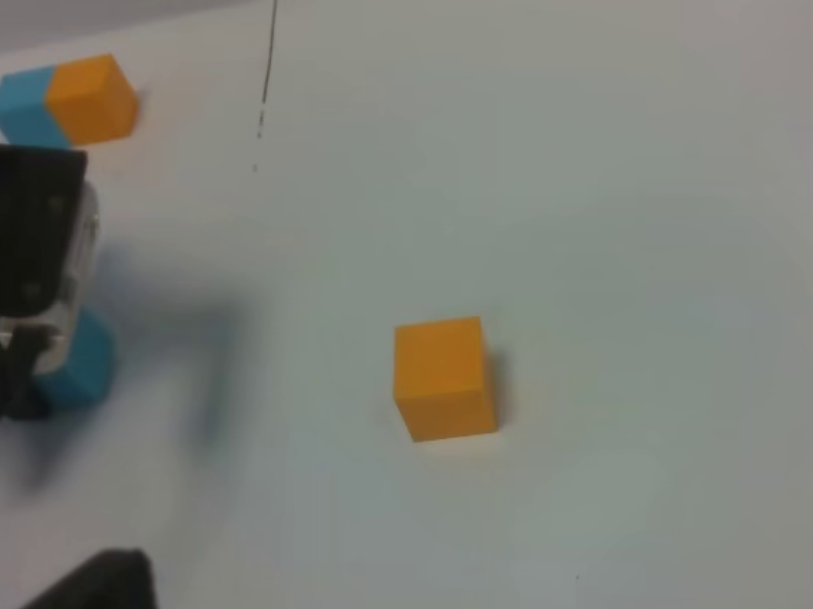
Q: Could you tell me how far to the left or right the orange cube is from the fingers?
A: left by 0.2 cm
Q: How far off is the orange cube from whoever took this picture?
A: about 33.2 cm
